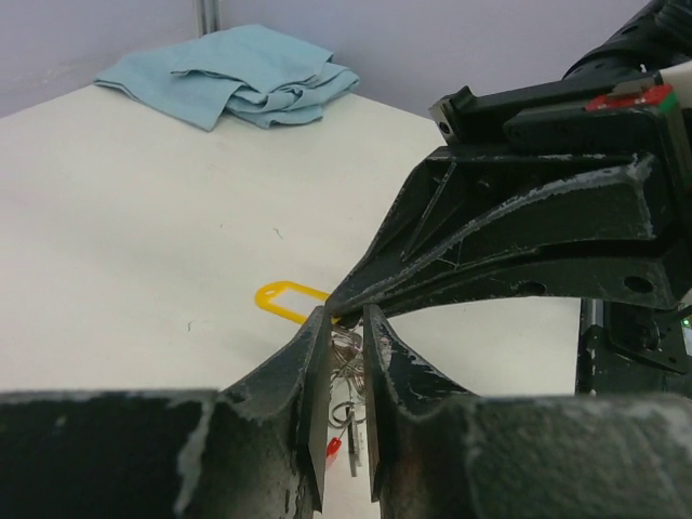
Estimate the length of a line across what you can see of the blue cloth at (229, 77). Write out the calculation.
Physical size ≈ 36.7 cm
Opposite edges: (99, 85), (349, 71)
Size in pixels = √((349 - 99)² + (85 - 71)²) = 250 px
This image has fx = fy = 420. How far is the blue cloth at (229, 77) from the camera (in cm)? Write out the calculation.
Distance = focal length · physical size / size in pixels = 420 · 36.7 / 250 = 61.7 cm
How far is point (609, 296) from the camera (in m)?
0.136
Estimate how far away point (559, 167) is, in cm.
12.6
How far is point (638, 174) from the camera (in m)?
0.103
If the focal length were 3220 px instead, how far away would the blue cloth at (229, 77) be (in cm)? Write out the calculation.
Distance = focal length · physical size / size in pixels = 3220 · 36.7 / 250 = 472.7 cm
